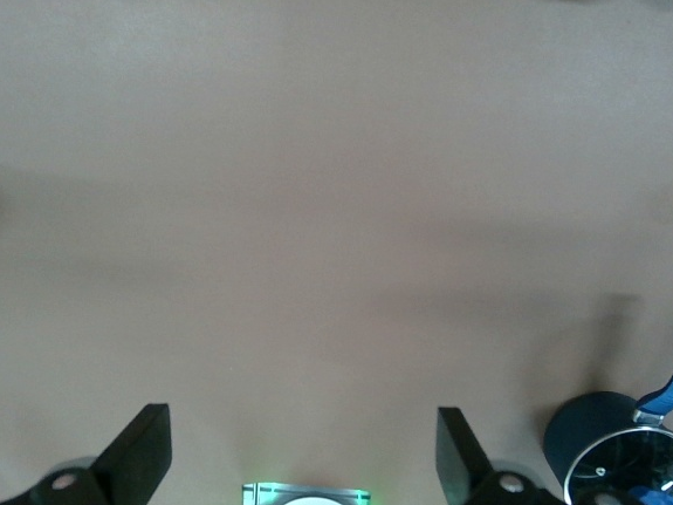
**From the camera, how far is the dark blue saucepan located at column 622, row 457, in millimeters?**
612 mm, roughly.

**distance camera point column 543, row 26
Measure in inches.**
Point column 543, row 26 sits about 19.3 in away.

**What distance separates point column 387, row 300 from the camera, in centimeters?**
Around 59.1 cm.

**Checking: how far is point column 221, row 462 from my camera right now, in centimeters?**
Close to 67.6 cm.

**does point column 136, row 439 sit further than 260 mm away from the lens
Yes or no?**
No

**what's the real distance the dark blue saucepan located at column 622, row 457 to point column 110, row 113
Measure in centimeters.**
Roughly 79.2 cm.

